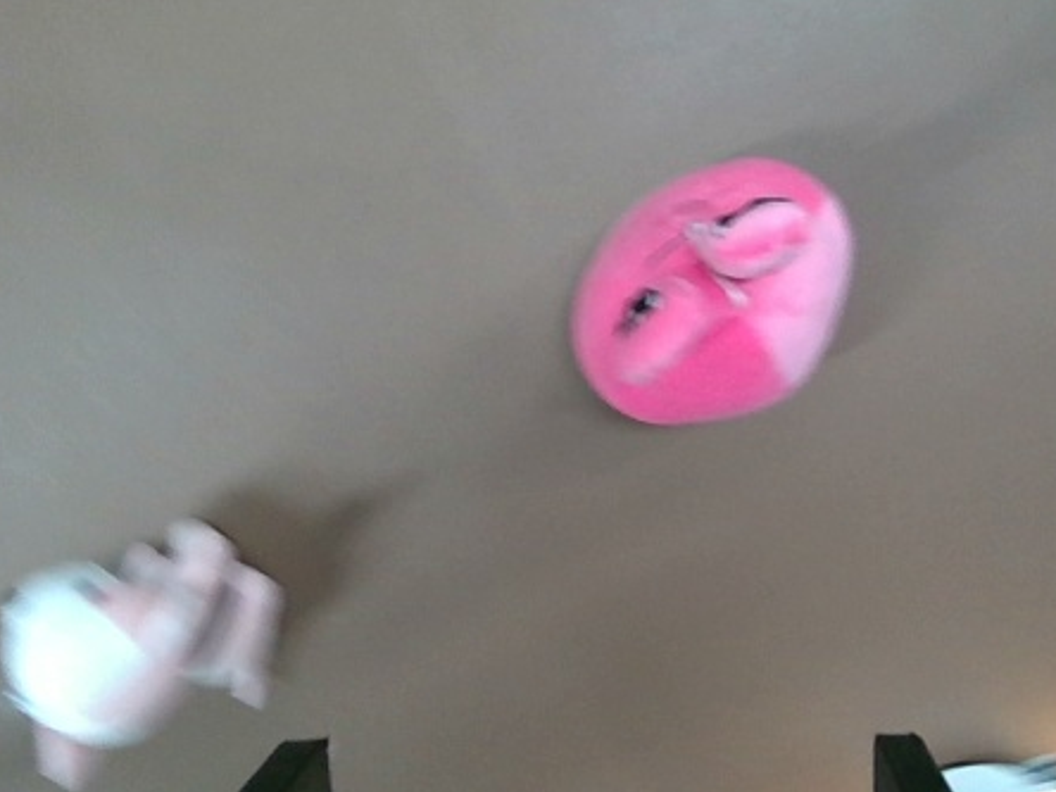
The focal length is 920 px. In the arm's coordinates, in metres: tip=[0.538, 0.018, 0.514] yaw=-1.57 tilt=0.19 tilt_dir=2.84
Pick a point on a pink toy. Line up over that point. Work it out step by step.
Pink toy: pixel (709, 303)
Spot straight below the gripper: (680, 307)
Offset right in the picture ≈ 0.018 m
Offset up in the picture ≈ 0.003 m
Picture right, in the arm's axes = (cos(yaw), sin(yaw)) = (cos(-1.57), sin(-1.57)) = (0.001, -1.000)
Picture up, in the arm's axes = (-sin(yaw), cos(yaw)) = (1.000, 0.001)
Move = offset right × picture right + offset up × picture up = 0.018 × (0.001, -1.000) + 0.003 × (1.000, 0.001) = (0.003, -0.018) m
New position = tip + move = (0.538, 0.018) + (0.003, -0.018) = (0.541, 0.000) m
Distance to move = √(0.003² + (-0.018)²) = 0.018 m
Lined up before the move (within 0.02 m)? 0.018 < 0.02, so yes
